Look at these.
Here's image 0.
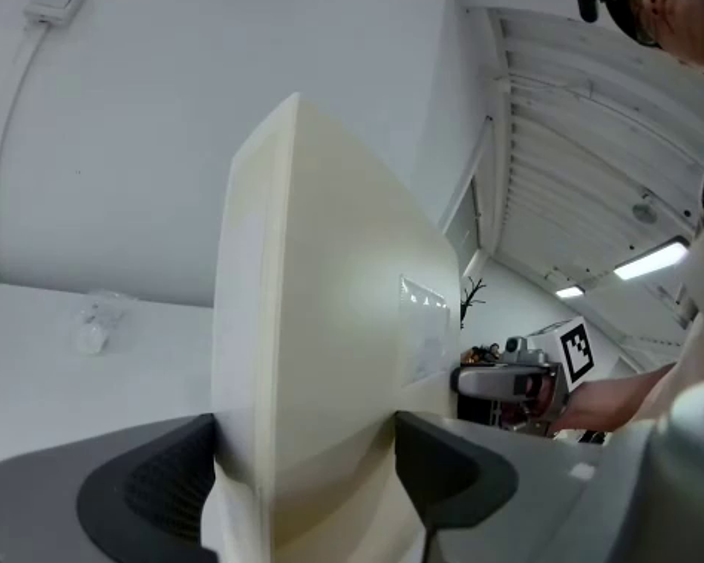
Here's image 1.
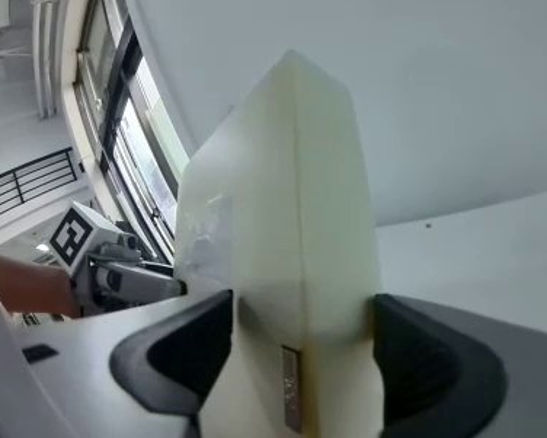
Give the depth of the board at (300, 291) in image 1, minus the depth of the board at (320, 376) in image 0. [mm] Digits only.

35

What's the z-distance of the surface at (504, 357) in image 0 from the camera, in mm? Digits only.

255

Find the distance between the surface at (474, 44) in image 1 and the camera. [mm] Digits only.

253

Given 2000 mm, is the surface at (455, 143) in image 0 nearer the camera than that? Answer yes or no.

Yes.

